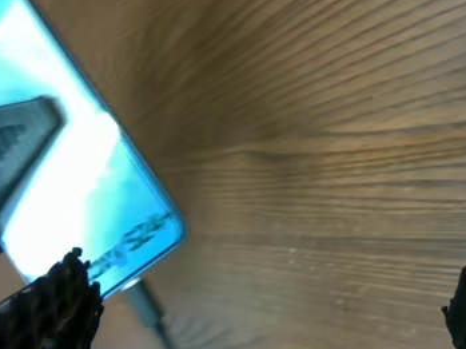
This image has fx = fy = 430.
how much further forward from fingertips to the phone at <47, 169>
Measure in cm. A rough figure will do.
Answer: 10cm.
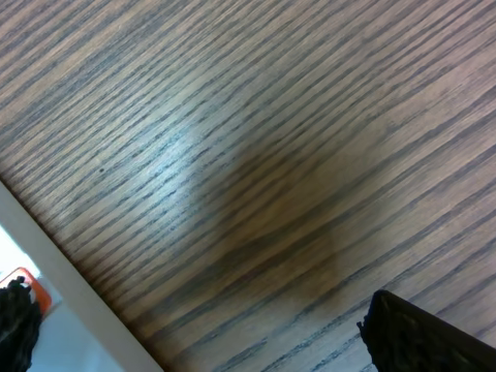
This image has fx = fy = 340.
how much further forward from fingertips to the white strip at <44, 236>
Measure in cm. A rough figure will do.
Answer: 3cm.
